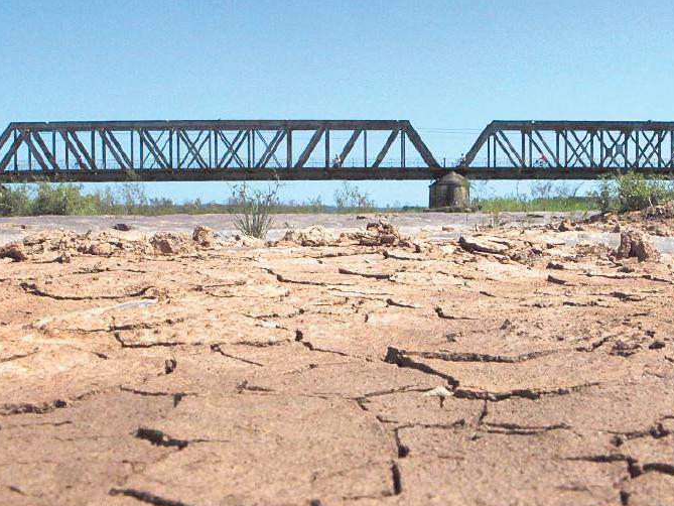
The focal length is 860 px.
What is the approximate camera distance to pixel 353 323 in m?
3.63

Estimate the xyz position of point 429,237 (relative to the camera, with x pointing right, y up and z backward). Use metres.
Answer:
(0.81, 0.14, -7.50)

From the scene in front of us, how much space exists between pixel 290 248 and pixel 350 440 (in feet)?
13.9

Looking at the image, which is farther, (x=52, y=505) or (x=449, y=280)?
(x=449, y=280)

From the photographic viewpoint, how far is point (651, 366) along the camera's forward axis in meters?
2.69

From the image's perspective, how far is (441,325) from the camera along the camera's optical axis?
11.7 ft

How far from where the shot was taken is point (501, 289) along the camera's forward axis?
4.56 metres

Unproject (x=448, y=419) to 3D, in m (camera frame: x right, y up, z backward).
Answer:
(0.30, -0.45, -2.28)

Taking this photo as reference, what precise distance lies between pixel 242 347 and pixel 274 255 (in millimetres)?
2651

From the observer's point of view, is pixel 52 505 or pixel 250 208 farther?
pixel 250 208

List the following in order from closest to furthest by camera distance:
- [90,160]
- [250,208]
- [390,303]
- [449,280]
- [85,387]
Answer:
1. [85,387]
2. [390,303]
3. [449,280]
4. [250,208]
5. [90,160]

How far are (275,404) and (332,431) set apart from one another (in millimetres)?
315

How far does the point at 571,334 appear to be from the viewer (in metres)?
3.21

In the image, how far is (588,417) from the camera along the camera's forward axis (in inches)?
87.2

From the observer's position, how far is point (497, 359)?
9.49 ft

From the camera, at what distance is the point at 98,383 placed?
2790 millimetres

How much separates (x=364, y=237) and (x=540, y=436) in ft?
15.3

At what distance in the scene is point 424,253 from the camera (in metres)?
5.91

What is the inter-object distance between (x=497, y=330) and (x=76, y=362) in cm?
155

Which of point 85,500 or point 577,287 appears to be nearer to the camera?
point 85,500

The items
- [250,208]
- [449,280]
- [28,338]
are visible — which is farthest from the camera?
[250,208]

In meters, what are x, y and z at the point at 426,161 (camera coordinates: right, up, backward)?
(2.17, 2.20, -20.66)

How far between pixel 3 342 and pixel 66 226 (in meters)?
5.96
